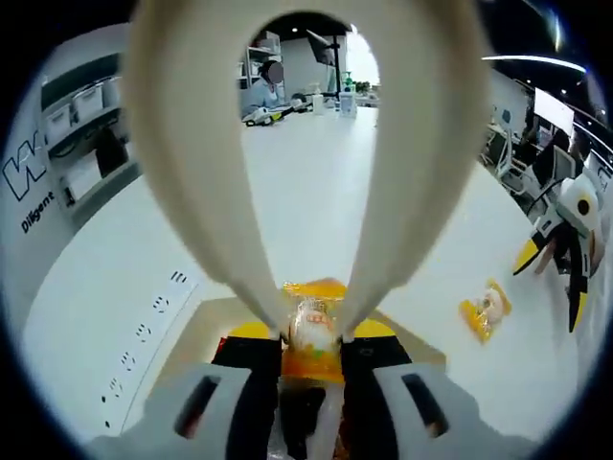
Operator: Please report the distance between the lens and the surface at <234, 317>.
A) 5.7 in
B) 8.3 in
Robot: A)
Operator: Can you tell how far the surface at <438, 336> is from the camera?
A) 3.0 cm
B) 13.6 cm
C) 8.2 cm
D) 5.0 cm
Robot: B)
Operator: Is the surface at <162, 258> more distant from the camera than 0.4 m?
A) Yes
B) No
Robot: B)
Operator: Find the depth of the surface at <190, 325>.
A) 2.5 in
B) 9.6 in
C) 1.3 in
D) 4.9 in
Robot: D)
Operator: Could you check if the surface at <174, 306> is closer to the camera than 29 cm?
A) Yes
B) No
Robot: A)
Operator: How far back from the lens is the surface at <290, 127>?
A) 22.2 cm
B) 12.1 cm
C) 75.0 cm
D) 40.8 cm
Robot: C)
